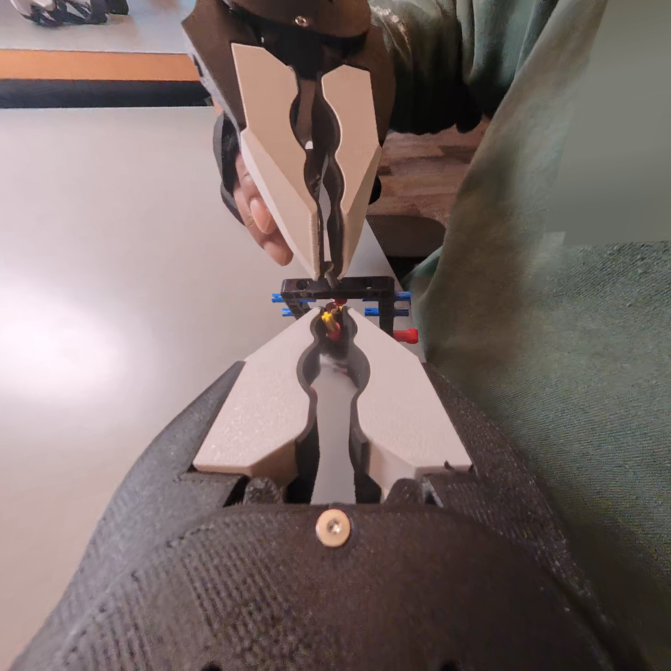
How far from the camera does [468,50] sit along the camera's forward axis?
25.1 cm

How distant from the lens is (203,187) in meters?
0.34

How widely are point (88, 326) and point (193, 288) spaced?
8.0 centimetres

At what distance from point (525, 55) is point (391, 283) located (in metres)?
0.23

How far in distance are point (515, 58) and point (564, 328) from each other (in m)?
0.25

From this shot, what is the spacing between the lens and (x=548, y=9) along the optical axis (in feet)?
0.64

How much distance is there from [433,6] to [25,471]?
44.9 centimetres

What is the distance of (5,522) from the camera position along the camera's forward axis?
14.6 cm

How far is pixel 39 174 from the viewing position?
0.33 meters

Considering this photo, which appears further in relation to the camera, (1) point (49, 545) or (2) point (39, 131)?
(2) point (39, 131)

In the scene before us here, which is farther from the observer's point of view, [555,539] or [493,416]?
[493,416]

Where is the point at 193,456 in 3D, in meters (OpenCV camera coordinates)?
(-0.033, 0.028, 0.066)

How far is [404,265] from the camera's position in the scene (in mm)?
406

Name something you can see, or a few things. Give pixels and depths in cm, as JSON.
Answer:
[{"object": "grey table", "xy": [109, 290], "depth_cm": 23.9}, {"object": "small dark grey pin", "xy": [331, 279], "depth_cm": 12.5}, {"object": "yellow axle", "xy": [326, 318], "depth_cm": 12.8}, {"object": "red pin", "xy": [406, 334], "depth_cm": 15.5}]

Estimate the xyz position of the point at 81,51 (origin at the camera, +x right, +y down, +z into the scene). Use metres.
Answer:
(-0.362, -0.405, 0.401)

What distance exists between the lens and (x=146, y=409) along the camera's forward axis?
0.18m

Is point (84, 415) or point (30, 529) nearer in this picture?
point (30, 529)

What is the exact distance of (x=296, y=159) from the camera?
11.6 centimetres
